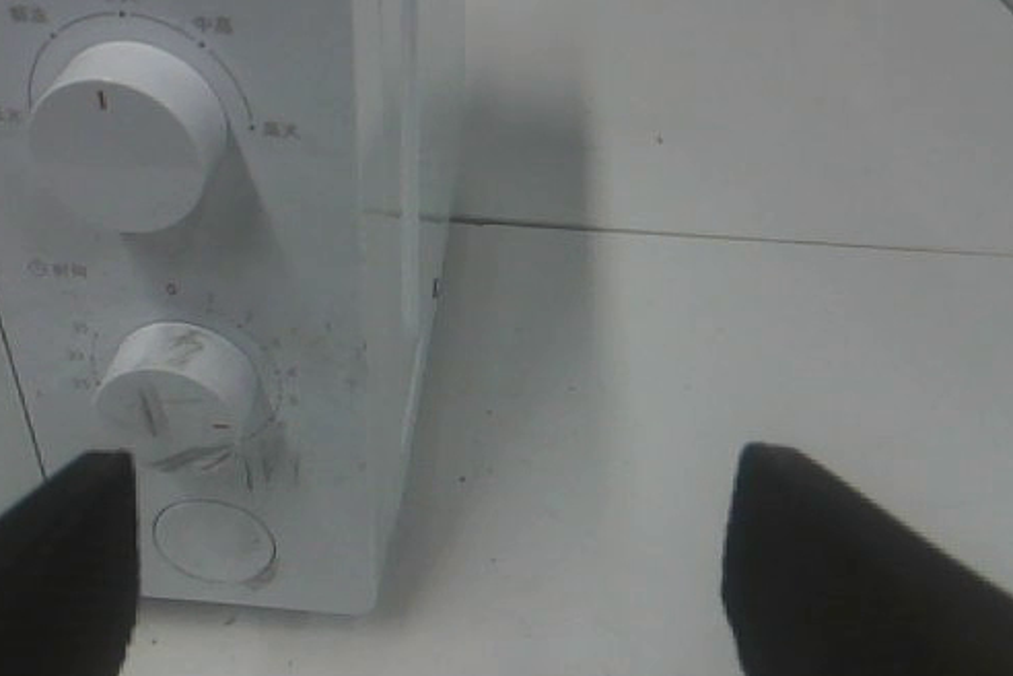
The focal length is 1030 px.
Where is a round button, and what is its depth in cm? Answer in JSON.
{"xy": [211, 541], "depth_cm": 29.6}
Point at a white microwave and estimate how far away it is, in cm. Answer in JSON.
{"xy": [118, 62], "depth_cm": 20.5}
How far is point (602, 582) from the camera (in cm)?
34.4
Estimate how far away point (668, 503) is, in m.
0.37
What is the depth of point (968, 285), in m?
0.49
